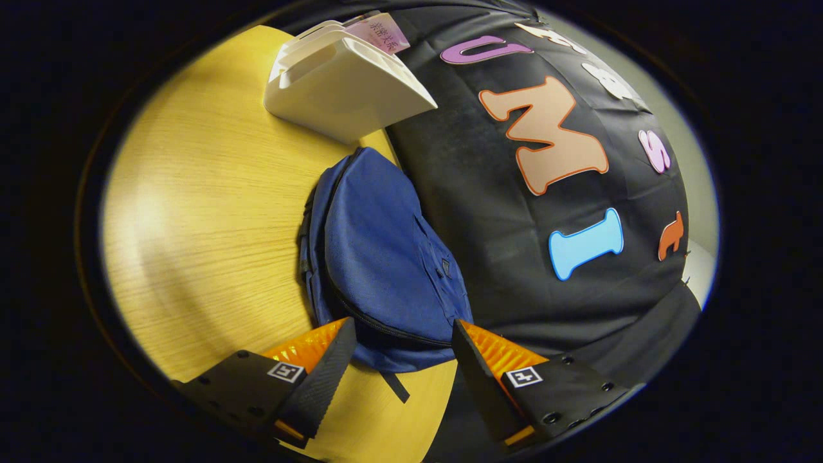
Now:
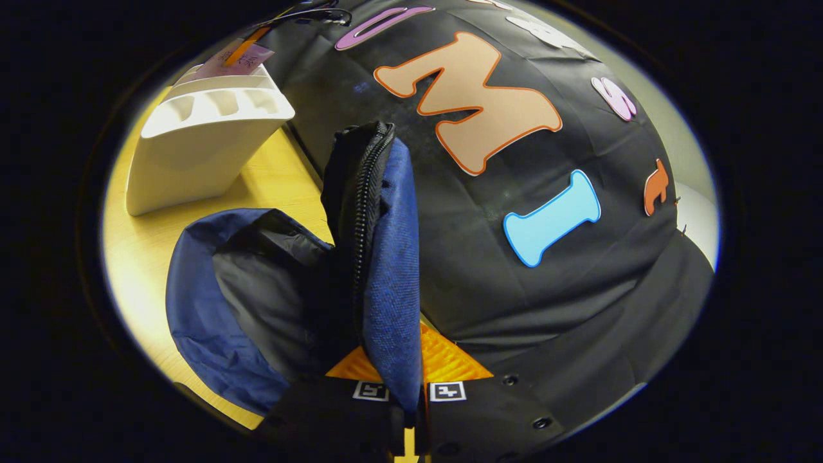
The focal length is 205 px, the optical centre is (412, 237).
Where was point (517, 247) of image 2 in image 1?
[555, 260]
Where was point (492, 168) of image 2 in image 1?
[550, 192]
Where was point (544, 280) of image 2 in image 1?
[568, 294]
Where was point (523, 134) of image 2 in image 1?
[578, 171]
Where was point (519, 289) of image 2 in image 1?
[547, 297]
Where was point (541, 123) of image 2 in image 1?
[593, 165]
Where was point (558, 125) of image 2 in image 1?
[605, 168]
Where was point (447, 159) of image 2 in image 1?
[519, 177]
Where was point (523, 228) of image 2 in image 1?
[562, 246]
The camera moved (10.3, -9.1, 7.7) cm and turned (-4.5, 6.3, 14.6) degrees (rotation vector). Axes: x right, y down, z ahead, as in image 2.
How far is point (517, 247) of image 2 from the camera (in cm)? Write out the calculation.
In image 1: (555, 260)
Lens distortion: too large to triangulate
Depth ~ 46.5 cm
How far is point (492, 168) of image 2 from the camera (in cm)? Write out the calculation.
In image 1: (550, 192)
Lens distortion: too large to triangulate
Depth ~ 40.9 cm
